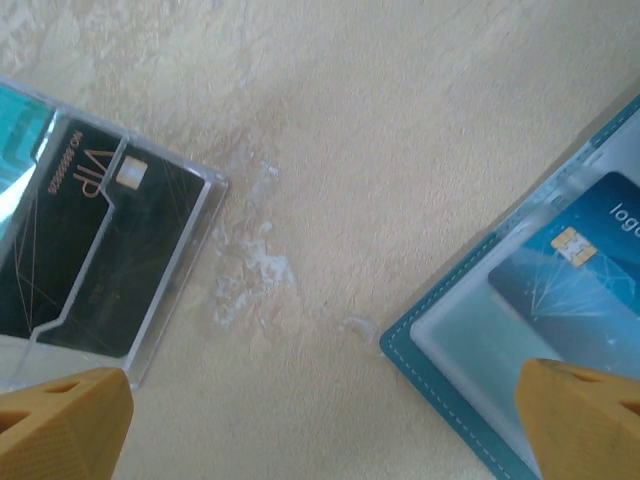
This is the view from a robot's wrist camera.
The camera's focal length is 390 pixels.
From the gripper's perspective, how far above or below its aim is the blue credit card near x=570, y=280?

up: 5 mm

Still short of the blue credit card near x=570, y=280 after the jaws advance 65 mm straight ahead? (yes/no)

no

Give the horizontal offset in the image from the fingertips to the blue credit card near x=570, y=280.

right: 80 mm

